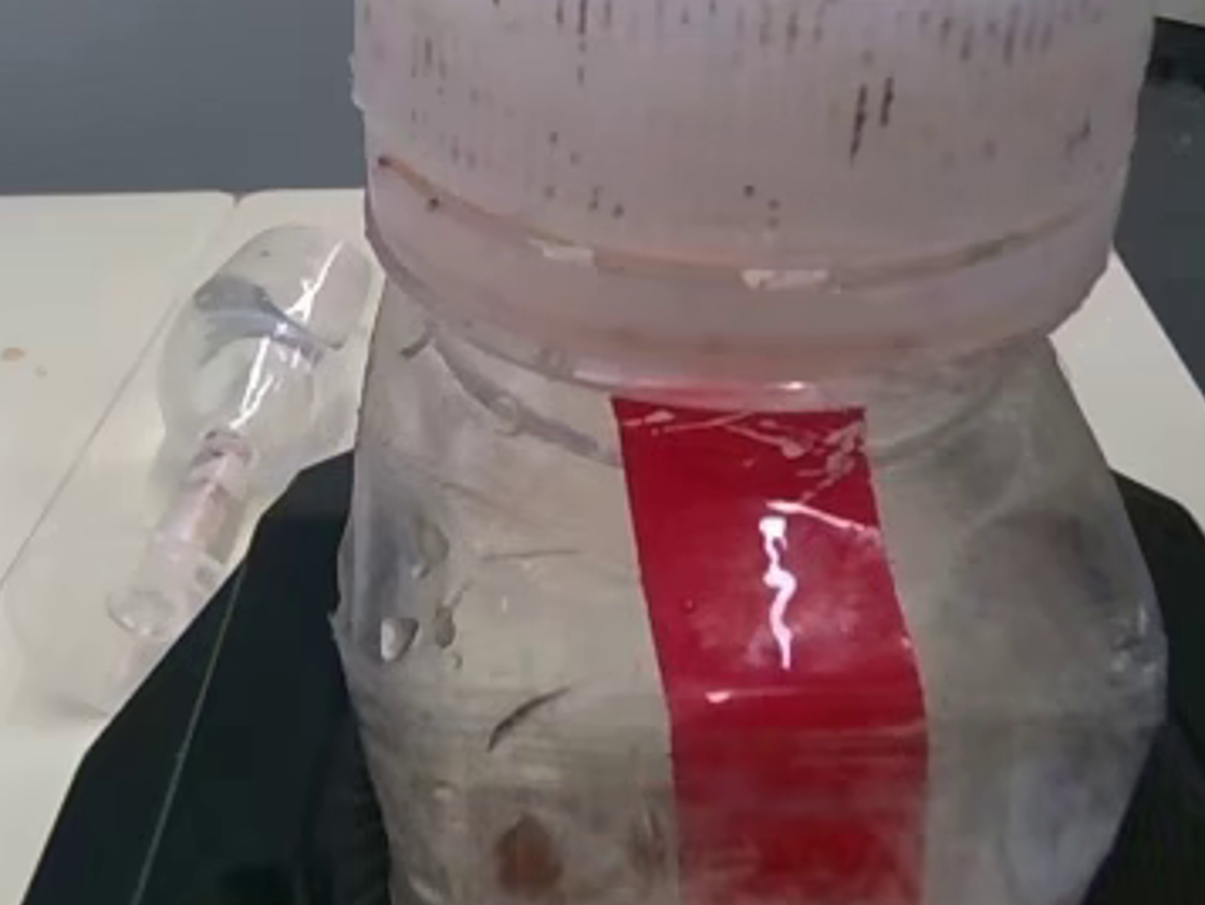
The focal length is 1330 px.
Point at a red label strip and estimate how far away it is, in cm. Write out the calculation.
Pixel: (798, 710)
Edges: (675, 786), (927, 760)
Apparent size = sqrt((927 - 675)^2 + (786 - 760)^2) = 253 px
Actual size: about 1.1 cm
Depth = focal length * actual size / apparent size = 1330 * 1.1 / 253 = 5.8 cm
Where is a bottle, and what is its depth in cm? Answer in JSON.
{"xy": [754, 643], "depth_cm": 5.9}
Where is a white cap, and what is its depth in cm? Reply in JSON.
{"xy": [686, 143], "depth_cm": 5.5}
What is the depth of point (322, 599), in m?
0.07
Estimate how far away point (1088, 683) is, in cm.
6.1
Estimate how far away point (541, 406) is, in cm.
6.3
